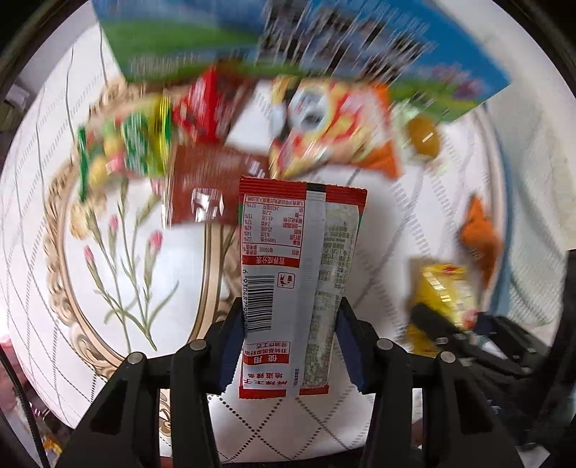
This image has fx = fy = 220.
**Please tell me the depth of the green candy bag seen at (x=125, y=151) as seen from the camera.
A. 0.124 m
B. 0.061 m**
A

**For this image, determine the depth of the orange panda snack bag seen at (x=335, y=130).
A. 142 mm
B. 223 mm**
A

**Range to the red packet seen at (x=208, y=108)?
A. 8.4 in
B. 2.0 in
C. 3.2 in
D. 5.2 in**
D

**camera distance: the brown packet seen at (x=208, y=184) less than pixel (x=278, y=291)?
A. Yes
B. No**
B

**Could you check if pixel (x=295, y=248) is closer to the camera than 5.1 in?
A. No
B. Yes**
B

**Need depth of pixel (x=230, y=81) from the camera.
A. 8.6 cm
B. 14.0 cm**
B

